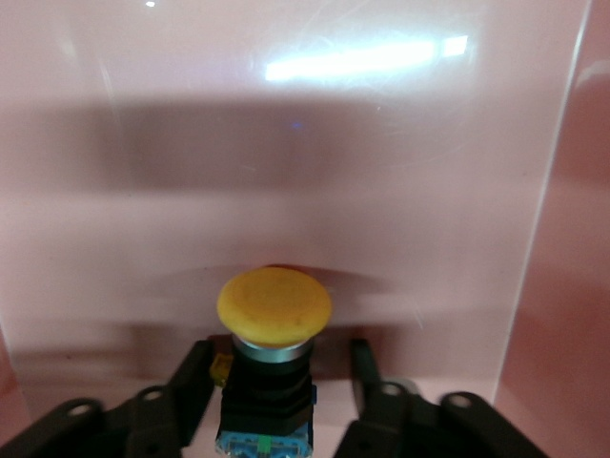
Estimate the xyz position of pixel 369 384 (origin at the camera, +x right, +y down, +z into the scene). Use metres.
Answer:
(0.022, 0.053, 0.127)

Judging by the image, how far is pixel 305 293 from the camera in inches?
5.24

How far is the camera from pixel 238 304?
0.13 metres

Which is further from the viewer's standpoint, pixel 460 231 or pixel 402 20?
pixel 460 231

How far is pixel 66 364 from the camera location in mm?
165

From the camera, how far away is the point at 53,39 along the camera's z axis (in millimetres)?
121

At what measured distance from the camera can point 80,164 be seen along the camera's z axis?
0.13m

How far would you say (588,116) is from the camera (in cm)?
11.3

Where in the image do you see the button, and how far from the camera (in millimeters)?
[272,358], 128 millimeters

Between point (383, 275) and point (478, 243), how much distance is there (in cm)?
3.8

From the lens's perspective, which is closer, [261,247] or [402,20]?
[402,20]

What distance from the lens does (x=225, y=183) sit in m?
0.14

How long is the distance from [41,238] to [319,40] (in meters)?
0.13

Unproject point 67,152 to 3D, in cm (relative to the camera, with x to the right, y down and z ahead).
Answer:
(-8.7, -2.9, 13.3)

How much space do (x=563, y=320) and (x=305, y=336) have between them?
0.286 feet

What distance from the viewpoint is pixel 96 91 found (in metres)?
0.13
